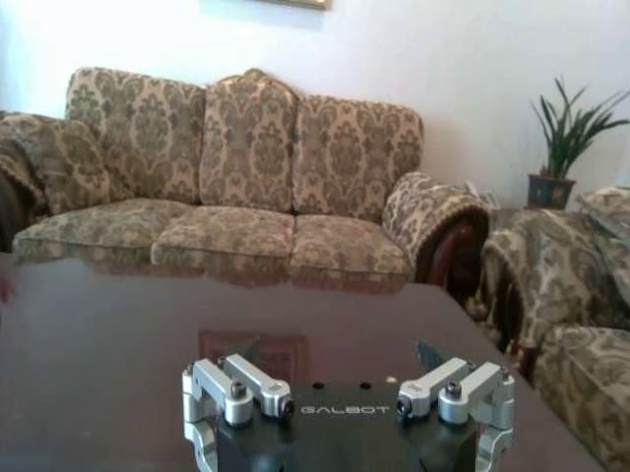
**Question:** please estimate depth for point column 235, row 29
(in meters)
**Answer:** Somewhere near 1.961m.

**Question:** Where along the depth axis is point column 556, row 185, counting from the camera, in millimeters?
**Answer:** The depth is 1960mm.

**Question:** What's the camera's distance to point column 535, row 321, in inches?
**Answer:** 40.5in from the camera.

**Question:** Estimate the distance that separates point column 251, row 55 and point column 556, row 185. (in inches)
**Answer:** The distance is about 78.3in.

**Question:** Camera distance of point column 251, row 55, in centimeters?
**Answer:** About 199.2cm from the camera.

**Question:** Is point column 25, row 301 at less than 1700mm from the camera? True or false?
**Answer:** true

